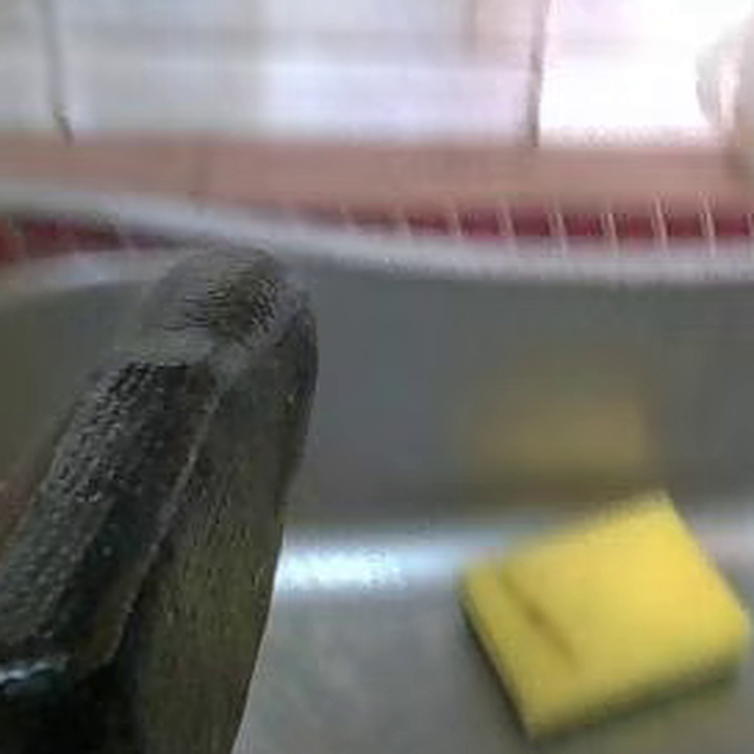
Query: Find the true width of the yellow sponge.
Result: 3.9 inches
Query: What's the distance to the yellow sponge from the camera position?
Result: 16.5 inches
